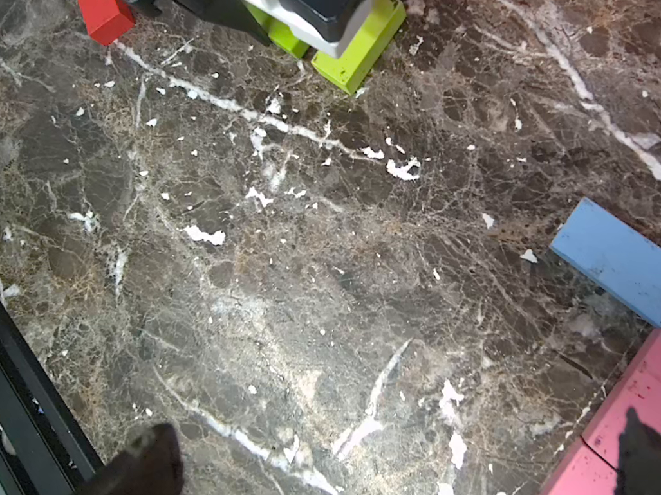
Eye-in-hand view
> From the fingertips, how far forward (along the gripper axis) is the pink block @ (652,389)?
76 mm
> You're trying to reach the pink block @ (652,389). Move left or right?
Right
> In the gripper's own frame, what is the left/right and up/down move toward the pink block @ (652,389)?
Right 114 mm and down 71 mm
